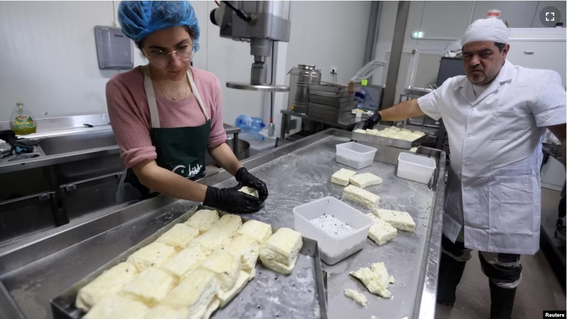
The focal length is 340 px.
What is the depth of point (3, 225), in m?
1.478
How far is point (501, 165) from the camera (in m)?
1.446
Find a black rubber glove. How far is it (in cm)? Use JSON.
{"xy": [231, 200], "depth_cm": 111.1}
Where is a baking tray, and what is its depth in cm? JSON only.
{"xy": [250, 298], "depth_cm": 82.0}
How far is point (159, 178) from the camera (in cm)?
106.7
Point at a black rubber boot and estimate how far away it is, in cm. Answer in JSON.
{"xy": [448, 279], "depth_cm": 181.6}
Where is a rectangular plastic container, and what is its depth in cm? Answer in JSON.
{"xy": [329, 241], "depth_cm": 93.8}
